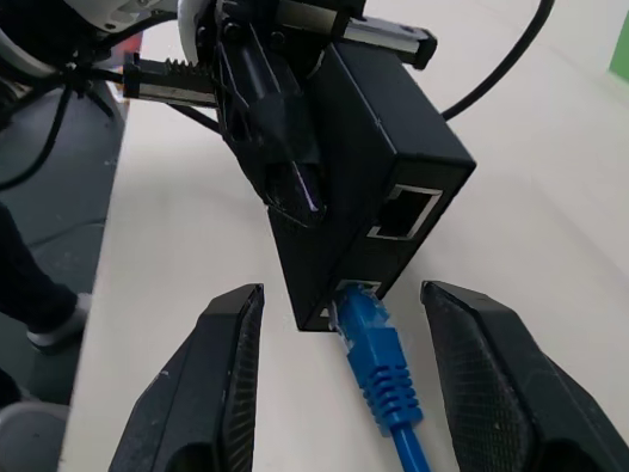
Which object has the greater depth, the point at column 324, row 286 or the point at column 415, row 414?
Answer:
the point at column 324, row 286
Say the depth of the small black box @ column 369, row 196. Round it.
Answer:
10 centimetres
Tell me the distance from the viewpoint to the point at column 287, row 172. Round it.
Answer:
12 centimetres
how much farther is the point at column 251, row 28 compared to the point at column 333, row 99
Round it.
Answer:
2 centimetres
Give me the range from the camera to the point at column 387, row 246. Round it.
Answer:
11 centimetres
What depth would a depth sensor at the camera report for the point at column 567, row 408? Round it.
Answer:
6 centimetres
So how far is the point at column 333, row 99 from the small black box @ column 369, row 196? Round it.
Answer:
3 centimetres
